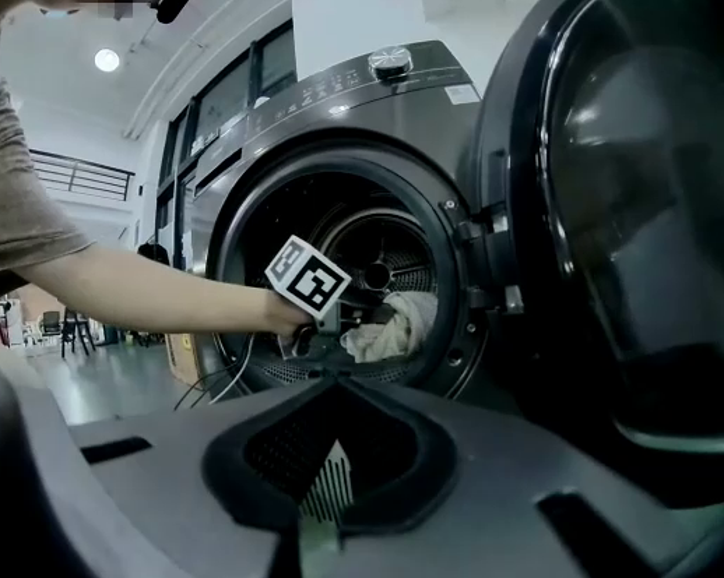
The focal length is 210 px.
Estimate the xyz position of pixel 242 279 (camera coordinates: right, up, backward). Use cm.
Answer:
(-24.8, 1.7, -39.6)

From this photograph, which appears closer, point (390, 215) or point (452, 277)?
point (452, 277)

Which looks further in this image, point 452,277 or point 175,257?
point 175,257

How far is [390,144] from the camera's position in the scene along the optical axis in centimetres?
23.8

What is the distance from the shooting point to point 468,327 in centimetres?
23.0

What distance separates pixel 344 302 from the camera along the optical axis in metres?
0.277

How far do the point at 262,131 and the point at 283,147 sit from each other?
0.228 feet

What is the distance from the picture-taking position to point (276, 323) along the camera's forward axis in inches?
10.70

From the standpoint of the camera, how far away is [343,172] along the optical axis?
271 mm

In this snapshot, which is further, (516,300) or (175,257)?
(175,257)

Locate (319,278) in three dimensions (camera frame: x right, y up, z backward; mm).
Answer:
(-49, 12, -239)

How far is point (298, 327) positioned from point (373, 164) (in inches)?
9.79

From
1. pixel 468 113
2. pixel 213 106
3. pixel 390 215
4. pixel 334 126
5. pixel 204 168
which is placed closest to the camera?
pixel 468 113

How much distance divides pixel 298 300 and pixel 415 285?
21.32 inches

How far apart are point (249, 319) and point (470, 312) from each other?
26.9cm

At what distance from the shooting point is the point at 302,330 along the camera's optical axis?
0.287 meters

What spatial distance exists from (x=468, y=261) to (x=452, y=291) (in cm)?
4.0

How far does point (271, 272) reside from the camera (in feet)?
0.814

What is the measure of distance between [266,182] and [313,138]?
11.1 centimetres

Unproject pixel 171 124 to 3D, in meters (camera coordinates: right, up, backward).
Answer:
(-3.842, 3.362, -2.514)

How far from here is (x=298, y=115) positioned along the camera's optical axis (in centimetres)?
26.2

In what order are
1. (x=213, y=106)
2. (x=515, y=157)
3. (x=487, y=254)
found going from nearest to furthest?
1. (x=515, y=157)
2. (x=487, y=254)
3. (x=213, y=106)

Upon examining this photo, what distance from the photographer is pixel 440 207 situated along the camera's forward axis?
233mm
